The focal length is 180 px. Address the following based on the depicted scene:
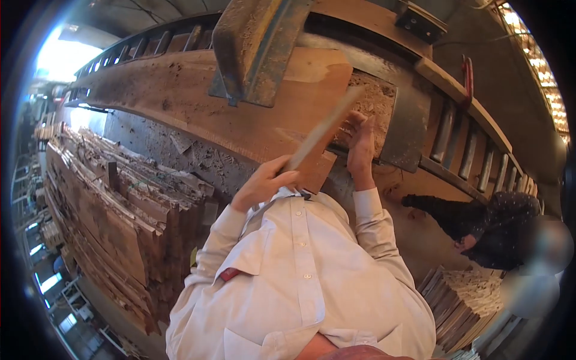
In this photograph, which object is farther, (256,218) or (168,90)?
(168,90)

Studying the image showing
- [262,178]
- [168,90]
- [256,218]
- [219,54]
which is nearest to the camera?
[219,54]

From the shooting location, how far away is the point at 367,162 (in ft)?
1.232

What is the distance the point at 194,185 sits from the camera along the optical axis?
52.39 inches

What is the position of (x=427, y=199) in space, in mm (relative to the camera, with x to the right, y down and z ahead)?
(1059, 81, 1167)

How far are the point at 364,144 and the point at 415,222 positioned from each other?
5.199 feet

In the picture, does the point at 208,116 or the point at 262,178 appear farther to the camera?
the point at 208,116

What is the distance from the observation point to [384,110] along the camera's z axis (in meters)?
0.518

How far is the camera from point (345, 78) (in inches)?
18.22

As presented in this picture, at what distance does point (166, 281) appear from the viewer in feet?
2.615

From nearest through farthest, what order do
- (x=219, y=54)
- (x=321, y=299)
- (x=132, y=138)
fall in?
1. (x=321, y=299)
2. (x=219, y=54)
3. (x=132, y=138)

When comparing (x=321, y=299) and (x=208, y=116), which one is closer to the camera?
(x=321, y=299)

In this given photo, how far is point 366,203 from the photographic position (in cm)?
41.3

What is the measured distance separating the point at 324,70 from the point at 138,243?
936 millimetres

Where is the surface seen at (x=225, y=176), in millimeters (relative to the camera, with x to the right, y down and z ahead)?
(-583, -111, 1513)

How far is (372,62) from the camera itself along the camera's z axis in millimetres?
475

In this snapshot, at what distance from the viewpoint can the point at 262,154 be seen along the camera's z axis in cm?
52.0

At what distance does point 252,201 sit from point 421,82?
2.349 feet

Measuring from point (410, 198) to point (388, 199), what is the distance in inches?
8.53

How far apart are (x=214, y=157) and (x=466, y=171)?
1.754 m

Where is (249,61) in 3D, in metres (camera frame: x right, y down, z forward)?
(-0.091, -0.266, 0.307)

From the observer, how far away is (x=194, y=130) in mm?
512

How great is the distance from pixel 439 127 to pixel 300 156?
62.1 cm
